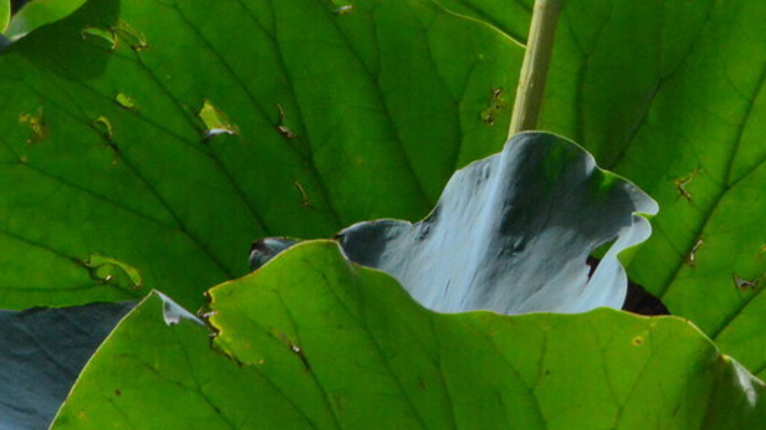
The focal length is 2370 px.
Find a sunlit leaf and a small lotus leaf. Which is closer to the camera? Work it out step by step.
Sunlit leaf: at (196, 130), depth ≈ 100.5 cm
Small lotus leaf: at (511, 234), depth ≈ 89.1 cm
Depths: 89.1 < 100.5
Closer: small lotus leaf
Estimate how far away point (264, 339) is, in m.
0.819
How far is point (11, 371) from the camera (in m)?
0.921
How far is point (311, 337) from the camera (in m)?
0.818
